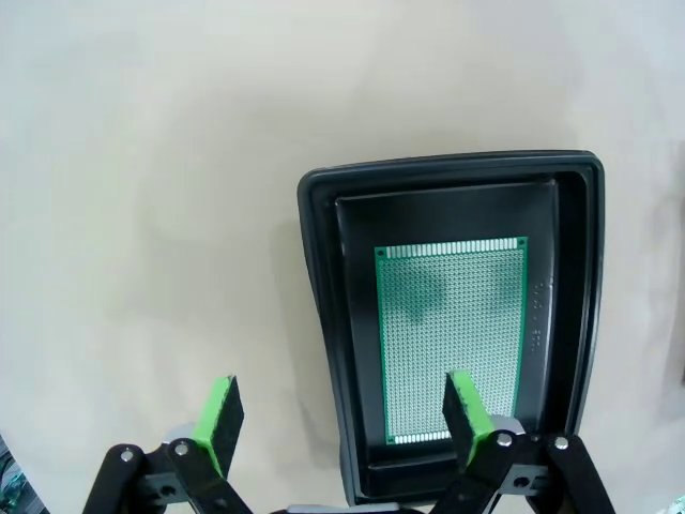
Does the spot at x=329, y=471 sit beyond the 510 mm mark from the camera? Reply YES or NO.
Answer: NO
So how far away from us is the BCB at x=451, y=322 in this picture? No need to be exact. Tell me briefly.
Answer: Maybe 192 mm.
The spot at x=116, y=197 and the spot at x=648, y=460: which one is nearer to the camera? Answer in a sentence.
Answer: The closer one is the spot at x=116, y=197.
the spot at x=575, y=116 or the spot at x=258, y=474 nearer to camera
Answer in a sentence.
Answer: The closer one is the spot at x=575, y=116.
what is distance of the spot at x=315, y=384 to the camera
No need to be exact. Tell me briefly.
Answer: Around 203 mm.
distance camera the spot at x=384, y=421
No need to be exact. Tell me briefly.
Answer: Looks like 208 mm.
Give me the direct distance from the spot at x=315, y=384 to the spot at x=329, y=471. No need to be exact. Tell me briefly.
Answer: About 67 mm apart.
